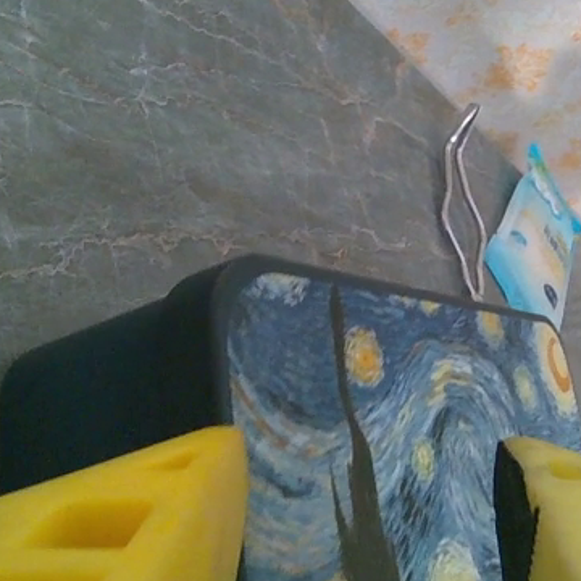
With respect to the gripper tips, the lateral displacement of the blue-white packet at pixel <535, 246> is 116 millimeters to the right.
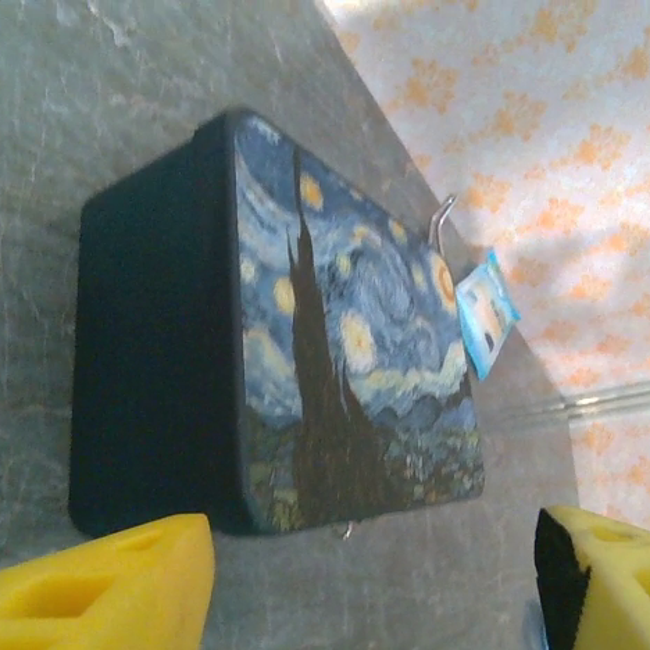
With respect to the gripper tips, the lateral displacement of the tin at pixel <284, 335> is 28 millimeters to the left.
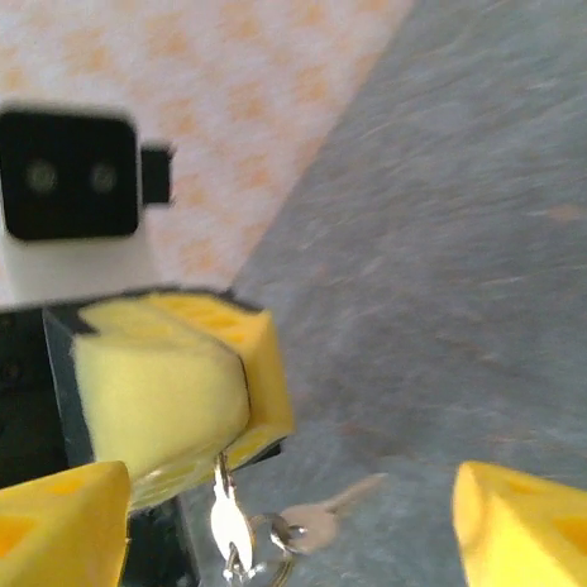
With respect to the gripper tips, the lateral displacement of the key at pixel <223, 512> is 17 millimeters to the left.
